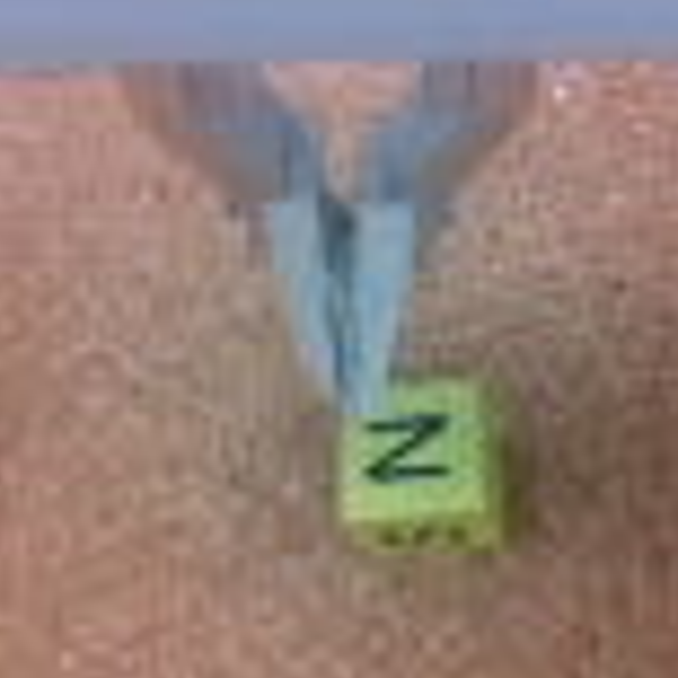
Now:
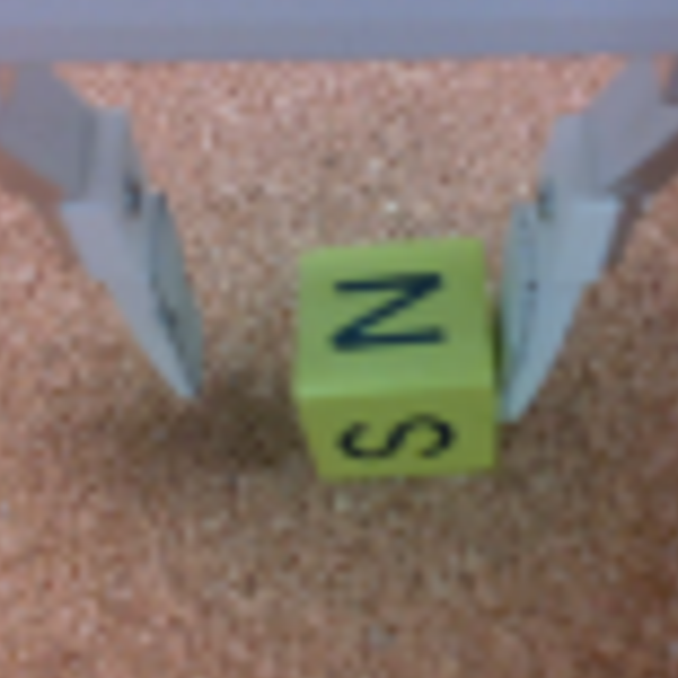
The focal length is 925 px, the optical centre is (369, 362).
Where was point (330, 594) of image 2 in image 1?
[356, 654]
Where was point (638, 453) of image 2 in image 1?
[578, 528]
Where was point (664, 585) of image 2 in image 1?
[595, 636]
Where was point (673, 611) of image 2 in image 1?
[601, 656]
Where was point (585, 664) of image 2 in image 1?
out of view
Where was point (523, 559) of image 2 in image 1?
[493, 620]
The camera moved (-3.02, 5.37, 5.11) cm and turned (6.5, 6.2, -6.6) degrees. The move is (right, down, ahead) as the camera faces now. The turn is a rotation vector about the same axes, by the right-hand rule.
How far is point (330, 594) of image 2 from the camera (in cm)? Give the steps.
In image 1: (356, 654)
Lens distortion: small
With the camera's turn undone = (356, 654) rotated by (-6.5, -6.2, 6.6) degrees = (211, 768)
Parallax in y = 768 - 594 = 174 px
Pixels from centre = 768 - 362 = 406 px
Depth = (focal length × move down - pixels from centre × move ahead) / parallax = (925 × 5.37 - 406 × 5.11) / 174 = (4967.25 - 2074.66) / 174 = 2892.59 / 174 = 16.6 cm
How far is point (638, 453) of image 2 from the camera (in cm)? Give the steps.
In image 1: (578, 528)
Lens distortion: small
With the camera's turn undone = (578, 528) rotated by (-6.5, -6.2, 6.6) degrees = (453, 653)
Parallax in y = 653 - 453 = 200 px
Pixels from centre = 653 - 362 = 291 px
Depth = (focal length × move down - pixels from centre × move ahead) / parallax = (925 × 5.37 - 291 × 5.11) / 200 = (4967.25 - 1487.01) / 200 = 3480.24 / 200 = 17.4 cm
